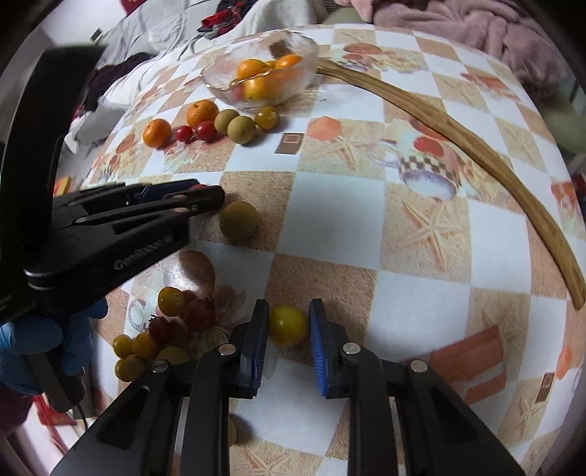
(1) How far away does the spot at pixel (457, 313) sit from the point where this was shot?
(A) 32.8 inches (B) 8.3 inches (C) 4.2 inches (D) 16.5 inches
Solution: C
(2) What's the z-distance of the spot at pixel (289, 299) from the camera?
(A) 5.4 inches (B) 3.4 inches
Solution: A
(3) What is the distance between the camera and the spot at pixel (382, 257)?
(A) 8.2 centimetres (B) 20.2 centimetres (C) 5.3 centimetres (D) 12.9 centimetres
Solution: D
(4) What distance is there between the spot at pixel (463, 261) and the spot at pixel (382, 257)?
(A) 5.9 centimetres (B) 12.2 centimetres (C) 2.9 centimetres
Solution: A
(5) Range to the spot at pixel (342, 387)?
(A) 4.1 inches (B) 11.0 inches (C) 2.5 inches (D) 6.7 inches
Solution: C
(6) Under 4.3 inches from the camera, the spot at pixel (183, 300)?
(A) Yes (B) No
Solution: B
